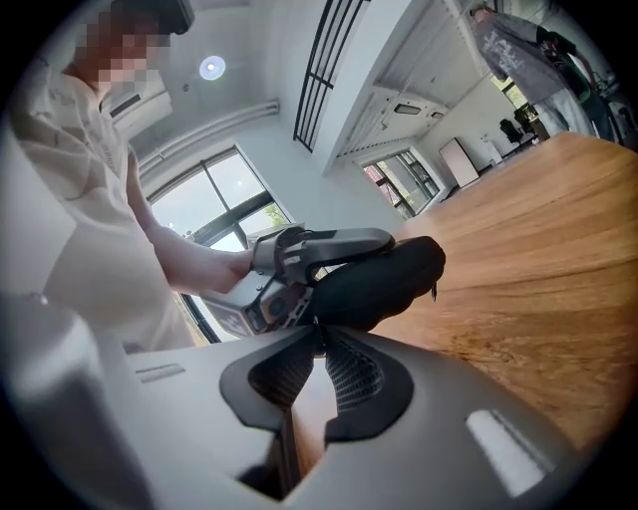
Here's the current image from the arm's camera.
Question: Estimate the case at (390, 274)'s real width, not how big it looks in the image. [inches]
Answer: 1.8in.

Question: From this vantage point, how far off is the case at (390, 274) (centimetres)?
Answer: 9.8cm.

